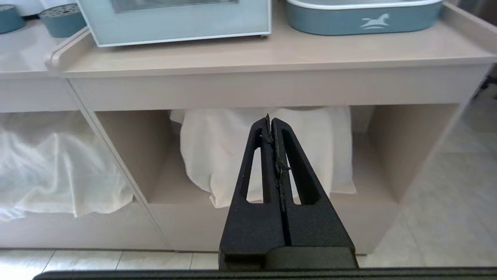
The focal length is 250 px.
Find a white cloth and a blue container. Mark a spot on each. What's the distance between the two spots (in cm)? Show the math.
White cloth: pixel (214, 127), depth ≈ 72.0 cm
Blue container: pixel (318, 16), depth ≈ 52.8 cm
Gap in the image plane ≈ 33.0 cm
Depth gap = 72.0 − 52.8 = 19.2 cm
Straight-line distance = √(gap in the image plane² + depth gap²) = √(33.0² + 19.2²) = 38.2 cm
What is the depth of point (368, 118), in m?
0.975
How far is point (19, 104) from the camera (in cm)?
57.1
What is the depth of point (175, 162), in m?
0.957
